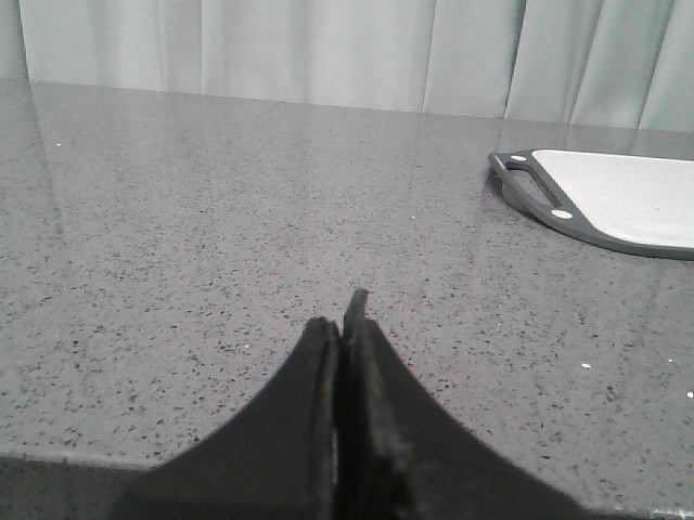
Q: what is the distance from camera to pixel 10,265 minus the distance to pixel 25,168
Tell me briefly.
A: Something like -5.8 inches.
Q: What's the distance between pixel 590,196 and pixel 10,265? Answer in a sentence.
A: The distance is about 16.9 inches.
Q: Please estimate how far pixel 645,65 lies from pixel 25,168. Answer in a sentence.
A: I'd say 30.0 inches.
